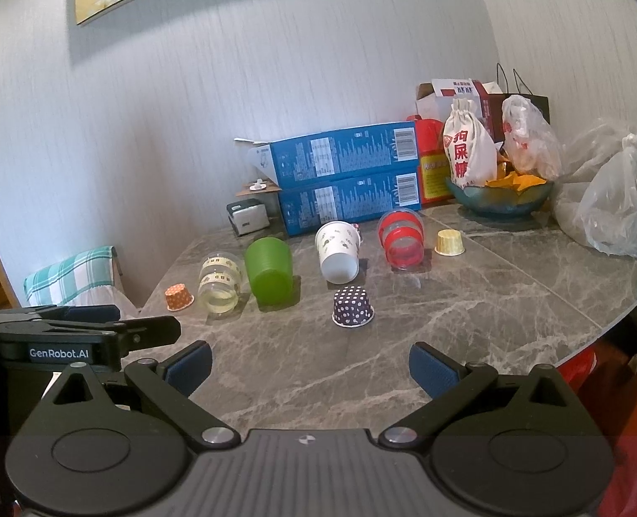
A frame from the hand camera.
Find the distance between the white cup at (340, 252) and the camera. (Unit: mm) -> 400 millimetres
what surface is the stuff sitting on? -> It's on a grey marble-look tabletop with white veining.
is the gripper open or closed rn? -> open
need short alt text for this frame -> Robot gripper facing assorted cups on a table
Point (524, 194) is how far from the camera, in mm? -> 439 millimetres
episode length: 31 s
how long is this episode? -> 31 s
